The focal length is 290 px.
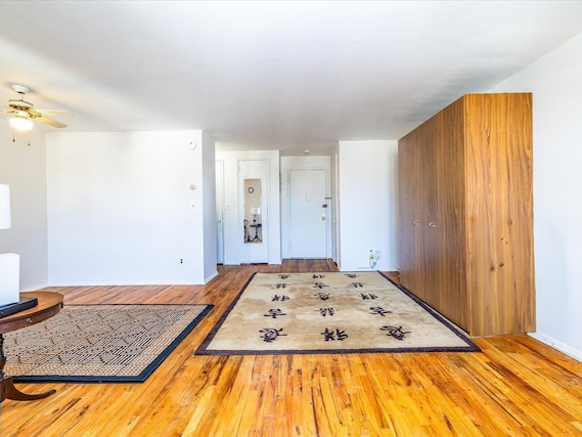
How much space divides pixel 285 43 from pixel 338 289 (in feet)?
10.1

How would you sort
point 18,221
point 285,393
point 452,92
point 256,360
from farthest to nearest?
point 18,221
point 452,92
point 256,360
point 285,393

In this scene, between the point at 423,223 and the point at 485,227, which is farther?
the point at 423,223

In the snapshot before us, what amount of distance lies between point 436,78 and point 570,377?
2.55 metres

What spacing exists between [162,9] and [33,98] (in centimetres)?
238

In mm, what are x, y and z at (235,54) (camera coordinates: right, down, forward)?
(-424, -1260, 2227)

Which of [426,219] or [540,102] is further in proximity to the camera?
[426,219]

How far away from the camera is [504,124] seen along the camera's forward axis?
8.09 ft

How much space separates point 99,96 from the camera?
3070 mm

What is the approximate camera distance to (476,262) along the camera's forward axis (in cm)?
247

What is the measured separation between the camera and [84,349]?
2.41 metres

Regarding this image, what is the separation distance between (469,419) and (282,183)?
216 inches

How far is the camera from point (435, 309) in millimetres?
3136

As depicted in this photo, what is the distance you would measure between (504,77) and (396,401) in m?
2.98

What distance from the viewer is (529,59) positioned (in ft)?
7.88

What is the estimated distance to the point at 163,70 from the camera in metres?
2.49

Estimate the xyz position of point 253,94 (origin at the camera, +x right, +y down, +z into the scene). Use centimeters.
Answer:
(-39, -128, 299)

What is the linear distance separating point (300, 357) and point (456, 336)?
1393mm

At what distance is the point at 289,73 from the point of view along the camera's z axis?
8.26ft

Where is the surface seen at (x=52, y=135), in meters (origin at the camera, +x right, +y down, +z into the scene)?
(-3.71, -1.29, 4.53)

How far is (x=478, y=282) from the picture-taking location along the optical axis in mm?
2470

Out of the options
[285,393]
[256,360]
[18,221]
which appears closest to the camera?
[285,393]

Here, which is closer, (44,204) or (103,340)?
(103,340)
